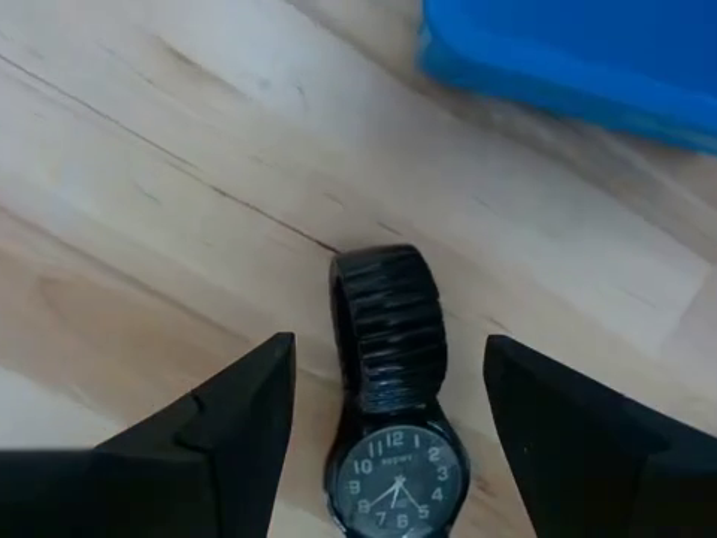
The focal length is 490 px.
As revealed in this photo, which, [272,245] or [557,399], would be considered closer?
[557,399]

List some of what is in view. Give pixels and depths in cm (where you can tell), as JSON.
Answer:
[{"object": "black watch", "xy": [383, 395], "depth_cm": 11.0}, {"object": "blue tray", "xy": [614, 62]}, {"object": "table", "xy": [48, 224], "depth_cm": 11.5}]

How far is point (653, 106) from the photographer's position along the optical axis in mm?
74

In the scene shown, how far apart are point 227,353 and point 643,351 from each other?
11.7cm

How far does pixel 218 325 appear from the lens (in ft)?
0.406

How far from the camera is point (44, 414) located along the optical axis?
0.397ft

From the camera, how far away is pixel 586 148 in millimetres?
130

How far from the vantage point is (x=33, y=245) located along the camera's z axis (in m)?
0.115

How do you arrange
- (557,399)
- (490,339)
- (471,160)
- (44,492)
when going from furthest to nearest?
1. (471,160)
2. (490,339)
3. (557,399)
4. (44,492)

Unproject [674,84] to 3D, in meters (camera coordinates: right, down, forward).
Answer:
(0.084, -0.049, 0.130)

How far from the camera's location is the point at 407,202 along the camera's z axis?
12.6 cm

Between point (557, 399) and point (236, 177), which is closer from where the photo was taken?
point (557, 399)

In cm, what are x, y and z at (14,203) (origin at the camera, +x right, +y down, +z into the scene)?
(-8.2, -1.5, 11.3)

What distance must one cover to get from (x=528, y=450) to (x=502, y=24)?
10.0 cm

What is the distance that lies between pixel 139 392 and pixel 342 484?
0.057 m

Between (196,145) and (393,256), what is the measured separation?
5.5cm

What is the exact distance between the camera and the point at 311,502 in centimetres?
13.4

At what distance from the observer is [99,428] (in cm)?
12.3
